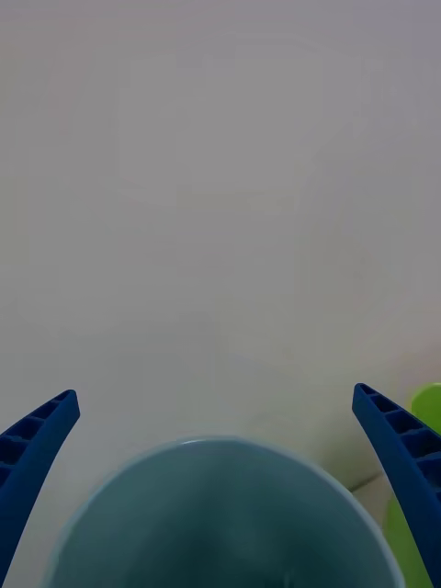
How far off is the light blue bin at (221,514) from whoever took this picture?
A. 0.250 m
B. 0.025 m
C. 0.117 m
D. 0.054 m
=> A. 0.250 m
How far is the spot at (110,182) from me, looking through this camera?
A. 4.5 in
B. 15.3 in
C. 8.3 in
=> C. 8.3 in
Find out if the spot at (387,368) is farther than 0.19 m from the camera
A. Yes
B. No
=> A. Yes
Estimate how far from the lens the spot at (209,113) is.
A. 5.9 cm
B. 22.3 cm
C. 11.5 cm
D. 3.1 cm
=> B. 22.3 cm
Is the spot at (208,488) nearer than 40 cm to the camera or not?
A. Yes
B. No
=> A. Yes
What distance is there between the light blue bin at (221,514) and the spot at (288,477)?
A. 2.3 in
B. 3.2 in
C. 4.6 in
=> A. 2.3 in
